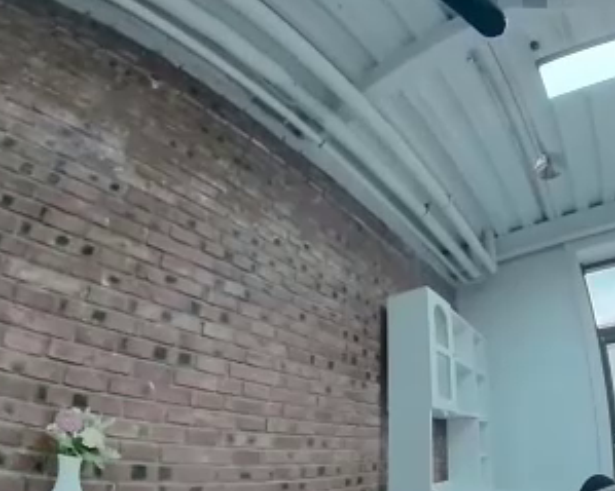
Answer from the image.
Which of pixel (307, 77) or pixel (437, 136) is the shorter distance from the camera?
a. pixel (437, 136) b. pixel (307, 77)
b
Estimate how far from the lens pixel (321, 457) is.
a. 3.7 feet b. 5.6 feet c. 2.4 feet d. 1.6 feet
a
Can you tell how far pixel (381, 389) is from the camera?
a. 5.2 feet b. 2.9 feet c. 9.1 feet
a
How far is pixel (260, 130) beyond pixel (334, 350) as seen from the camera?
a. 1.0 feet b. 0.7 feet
a
